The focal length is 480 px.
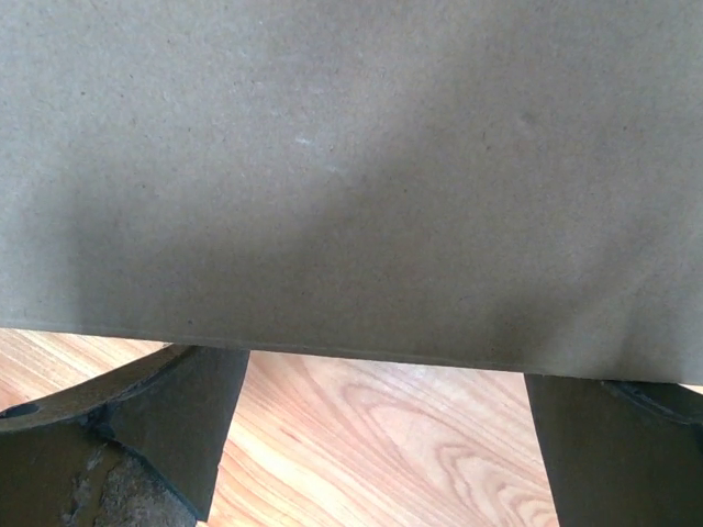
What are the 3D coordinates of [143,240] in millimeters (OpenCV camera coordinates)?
(-37, -4, 87)

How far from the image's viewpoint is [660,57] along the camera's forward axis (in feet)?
0.22

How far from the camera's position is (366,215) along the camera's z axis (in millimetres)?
81

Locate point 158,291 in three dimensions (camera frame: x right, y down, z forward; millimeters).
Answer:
(-35, 5, 90)

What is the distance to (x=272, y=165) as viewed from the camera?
0.263 ft

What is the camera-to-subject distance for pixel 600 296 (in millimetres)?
82

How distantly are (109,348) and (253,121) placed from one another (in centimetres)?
12.4

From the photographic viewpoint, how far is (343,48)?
7.3 centimetres

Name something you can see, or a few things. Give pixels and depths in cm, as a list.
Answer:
- box wall (376, 165): 7.8 cm

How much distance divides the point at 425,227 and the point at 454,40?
0.097ft

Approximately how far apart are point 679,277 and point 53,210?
0.364ft

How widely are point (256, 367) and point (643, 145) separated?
5.31 inches

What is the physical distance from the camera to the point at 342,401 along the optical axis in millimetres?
169

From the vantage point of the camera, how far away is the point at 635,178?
7.5 centimetres

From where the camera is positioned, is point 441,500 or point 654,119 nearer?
point 654,119

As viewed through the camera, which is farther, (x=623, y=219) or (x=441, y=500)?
(x=441, y=500)

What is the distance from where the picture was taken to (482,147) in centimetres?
7.6

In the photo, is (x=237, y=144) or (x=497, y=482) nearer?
(x=237, y=144)
